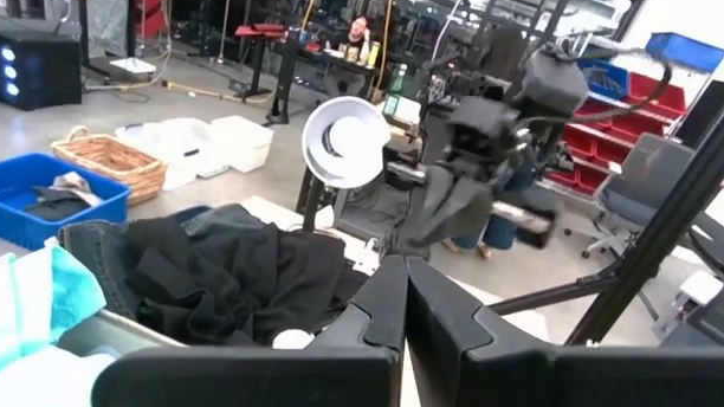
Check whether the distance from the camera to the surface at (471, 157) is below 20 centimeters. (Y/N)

N.

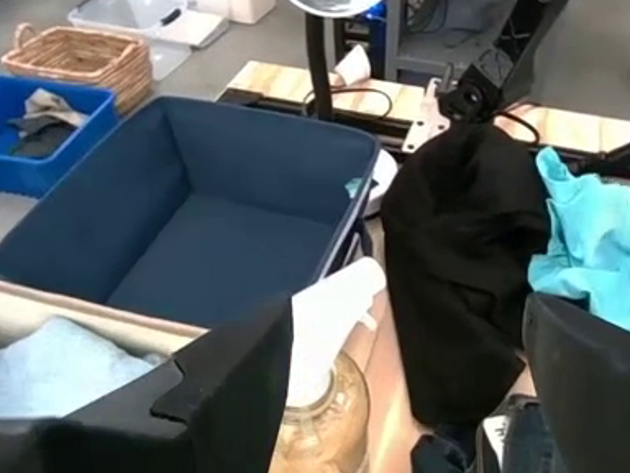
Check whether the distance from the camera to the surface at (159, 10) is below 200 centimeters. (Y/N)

N.

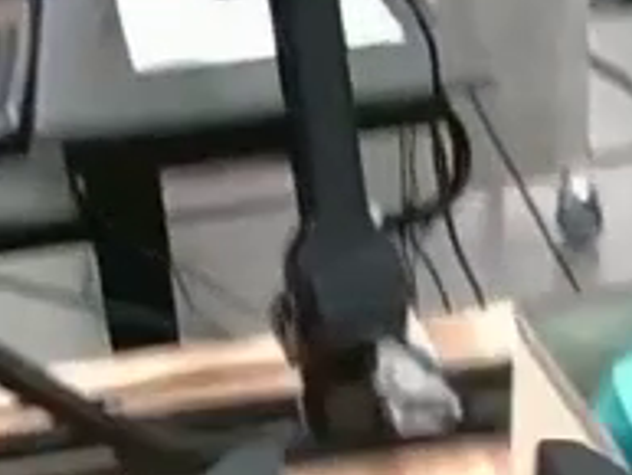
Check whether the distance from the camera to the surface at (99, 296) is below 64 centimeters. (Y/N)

N.

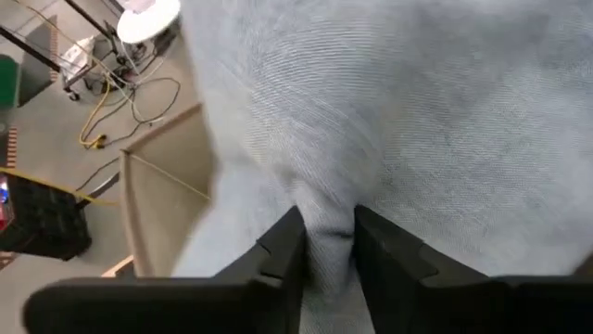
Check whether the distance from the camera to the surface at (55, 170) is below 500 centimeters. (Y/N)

Y.

